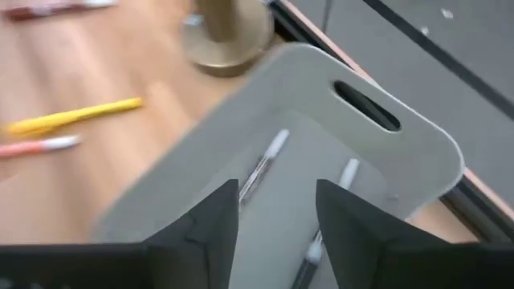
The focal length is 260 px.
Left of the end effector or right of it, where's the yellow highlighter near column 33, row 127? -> left
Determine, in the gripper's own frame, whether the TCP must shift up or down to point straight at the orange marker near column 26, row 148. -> down
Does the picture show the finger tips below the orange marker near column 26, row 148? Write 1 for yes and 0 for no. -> 1
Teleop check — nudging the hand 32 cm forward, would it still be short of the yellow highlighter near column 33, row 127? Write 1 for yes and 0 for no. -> 0
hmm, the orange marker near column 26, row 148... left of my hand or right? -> left
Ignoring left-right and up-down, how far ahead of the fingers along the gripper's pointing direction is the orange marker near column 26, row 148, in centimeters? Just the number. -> 14.1
